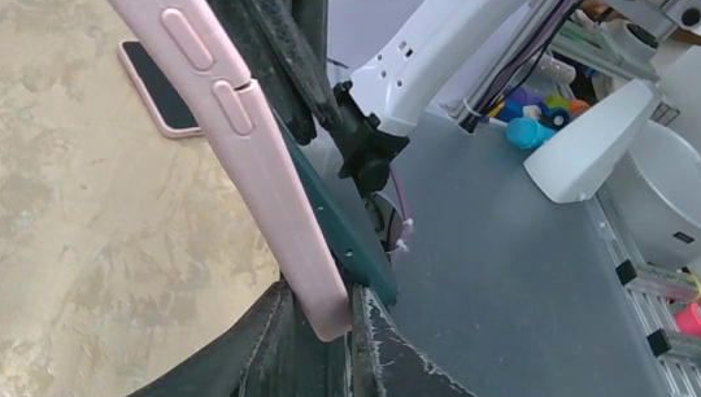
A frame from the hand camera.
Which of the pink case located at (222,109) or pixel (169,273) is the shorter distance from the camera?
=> pink case located at (222,109)
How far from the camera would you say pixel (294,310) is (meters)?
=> 0.131
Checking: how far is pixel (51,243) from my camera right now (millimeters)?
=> 460
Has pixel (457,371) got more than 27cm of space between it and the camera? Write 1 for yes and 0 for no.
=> 1
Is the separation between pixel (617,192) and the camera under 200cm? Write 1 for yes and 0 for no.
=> 1
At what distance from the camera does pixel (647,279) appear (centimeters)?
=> 78.6
